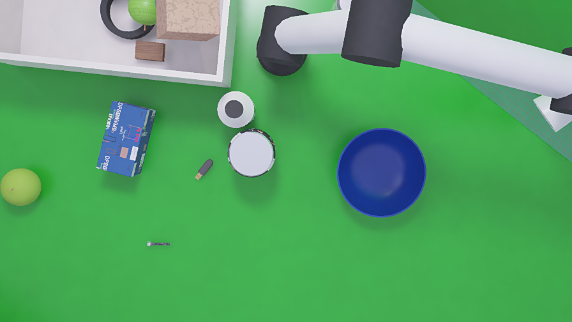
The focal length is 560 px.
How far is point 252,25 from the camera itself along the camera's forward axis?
3.438 feet

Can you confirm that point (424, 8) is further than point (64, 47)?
Yes

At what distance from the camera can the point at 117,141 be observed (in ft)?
3.227

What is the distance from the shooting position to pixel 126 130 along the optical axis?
38.68 inches

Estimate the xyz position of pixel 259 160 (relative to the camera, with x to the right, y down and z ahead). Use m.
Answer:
(-0.044, -0.001, 0.947)

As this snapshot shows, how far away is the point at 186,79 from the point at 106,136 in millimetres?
184

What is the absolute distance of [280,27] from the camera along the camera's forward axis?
32.35 inches

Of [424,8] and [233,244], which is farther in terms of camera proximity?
[424,8]

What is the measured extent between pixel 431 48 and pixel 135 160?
561mm

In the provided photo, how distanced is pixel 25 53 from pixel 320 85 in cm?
54.9

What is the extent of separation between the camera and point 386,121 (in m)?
1.067

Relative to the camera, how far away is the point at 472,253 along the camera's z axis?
42.88 inches

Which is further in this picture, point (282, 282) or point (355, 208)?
point (282, 282)

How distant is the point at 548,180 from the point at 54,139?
3.079ft

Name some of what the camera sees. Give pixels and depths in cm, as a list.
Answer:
- box [126,138]: 98.4 cm
- jar [251,153]: 94.6 cm
- block [150,51]: 102.6 cm
- bottle [236,109]: 91.8 cm

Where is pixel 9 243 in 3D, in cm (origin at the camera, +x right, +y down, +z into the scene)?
(-52.4, 15.7, 106.9)

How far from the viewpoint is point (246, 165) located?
0.948 meters

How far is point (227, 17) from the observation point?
87.9 cm
